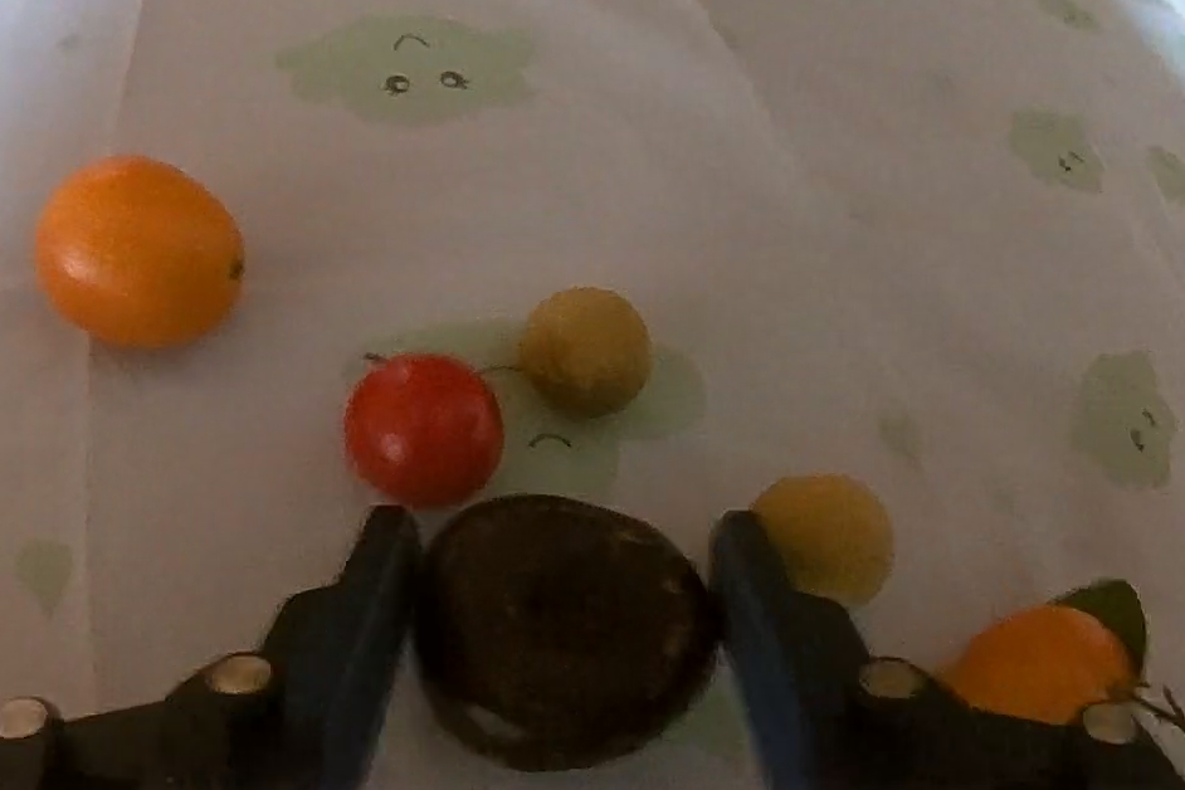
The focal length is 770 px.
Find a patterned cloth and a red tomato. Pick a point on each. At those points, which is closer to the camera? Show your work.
Patterned cloth: pixel (934, 222), depth ≈ 20.2 cm
Red tomato: pixel (424, 432), depth ≈ 11.7 cm
Comparison: 11.7 < 20.2
Answer: red tomato
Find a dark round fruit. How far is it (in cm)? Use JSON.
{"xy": [564, 630], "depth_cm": 9.9}
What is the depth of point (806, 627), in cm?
8.5
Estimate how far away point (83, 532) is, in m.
0.109
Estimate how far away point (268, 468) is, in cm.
12.5
